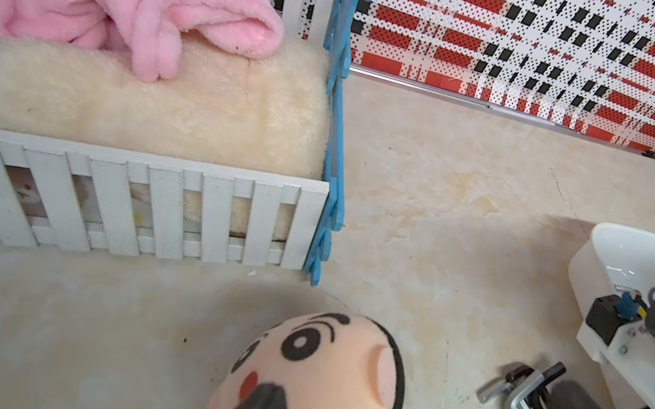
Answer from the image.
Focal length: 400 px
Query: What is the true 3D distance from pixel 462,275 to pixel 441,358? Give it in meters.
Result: 0.091 meters
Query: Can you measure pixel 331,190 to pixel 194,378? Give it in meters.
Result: 0.150 meters
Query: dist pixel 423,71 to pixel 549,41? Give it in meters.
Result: 0.213 meters
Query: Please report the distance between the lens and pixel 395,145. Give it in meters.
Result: 0.501 meters
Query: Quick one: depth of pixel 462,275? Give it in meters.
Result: 0.406 meters
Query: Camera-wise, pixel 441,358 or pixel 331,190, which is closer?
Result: pixel 331,190
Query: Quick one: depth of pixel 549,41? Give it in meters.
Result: 0.579 meters
